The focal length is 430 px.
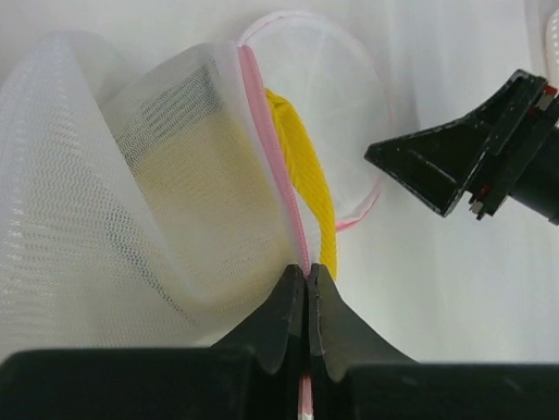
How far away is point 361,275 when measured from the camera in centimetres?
34.6

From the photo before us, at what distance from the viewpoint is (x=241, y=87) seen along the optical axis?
15.9 centimetres

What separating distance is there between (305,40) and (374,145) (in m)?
0.099

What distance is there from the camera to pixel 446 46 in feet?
1.427

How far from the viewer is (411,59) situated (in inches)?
15.85

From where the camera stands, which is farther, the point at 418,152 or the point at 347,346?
the point at 418,152

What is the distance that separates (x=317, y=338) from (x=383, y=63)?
1.138 ft

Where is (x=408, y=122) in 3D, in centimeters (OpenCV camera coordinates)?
(12.1, -8.2, 39.3)

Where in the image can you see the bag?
[70,243]

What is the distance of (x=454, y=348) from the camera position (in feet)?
1.328

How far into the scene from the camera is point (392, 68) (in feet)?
1.266

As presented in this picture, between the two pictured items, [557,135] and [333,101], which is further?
[333,101]

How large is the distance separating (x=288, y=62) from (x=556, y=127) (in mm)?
193

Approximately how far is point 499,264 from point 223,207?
395mm

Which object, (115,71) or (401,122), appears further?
(401,122)

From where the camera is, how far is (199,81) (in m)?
0.175

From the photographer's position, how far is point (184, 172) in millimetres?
188

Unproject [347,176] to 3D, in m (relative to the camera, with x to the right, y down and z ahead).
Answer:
(0.056, -0.027, 0.345)
